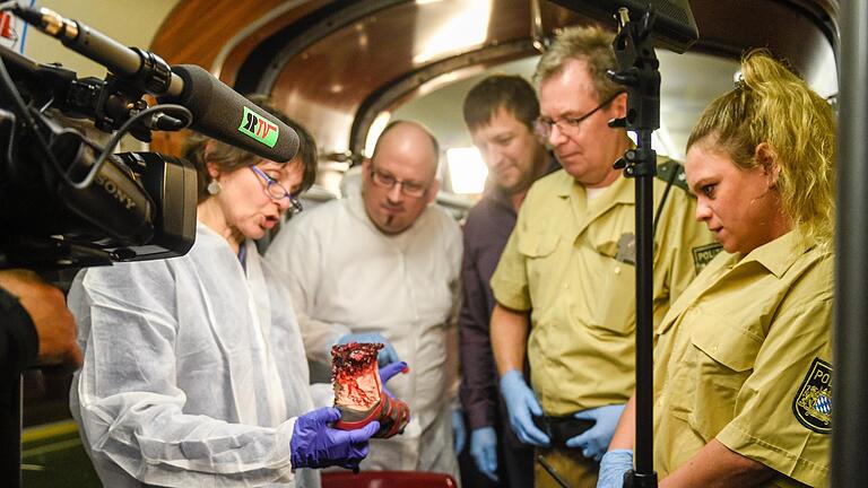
The bloody prosthetic foot located at (364, 391) measures 0.08 meters across.
Taking its longest dimension, the black-framed eyeglasses located at (567, 121) measures about 0.19 meters.
